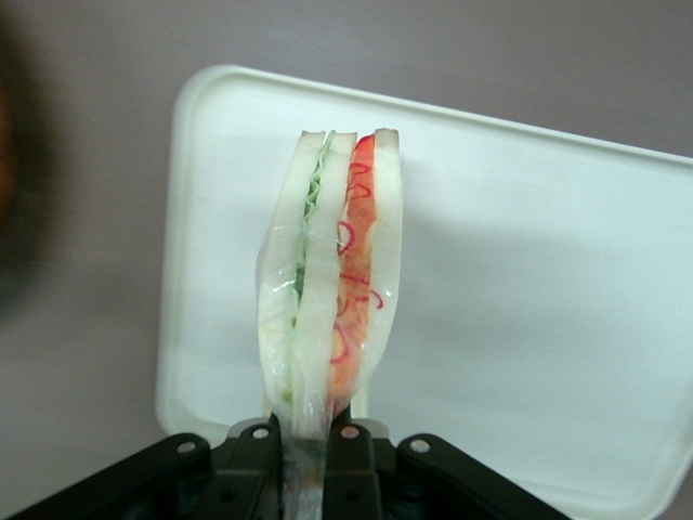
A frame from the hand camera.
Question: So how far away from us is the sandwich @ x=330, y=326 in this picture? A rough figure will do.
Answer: 6 in.

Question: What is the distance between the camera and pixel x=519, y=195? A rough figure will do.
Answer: 10 in.

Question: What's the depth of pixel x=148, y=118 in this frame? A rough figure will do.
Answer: 10 in.

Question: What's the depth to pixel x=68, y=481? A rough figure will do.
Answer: 13 in.

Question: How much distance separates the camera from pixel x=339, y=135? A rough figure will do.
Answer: 7 in.

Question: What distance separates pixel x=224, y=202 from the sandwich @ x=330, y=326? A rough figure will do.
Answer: 6 in.

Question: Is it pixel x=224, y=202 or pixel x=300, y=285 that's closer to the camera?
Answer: Pixel x=300, y=285.

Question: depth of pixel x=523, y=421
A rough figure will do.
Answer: 12 in.

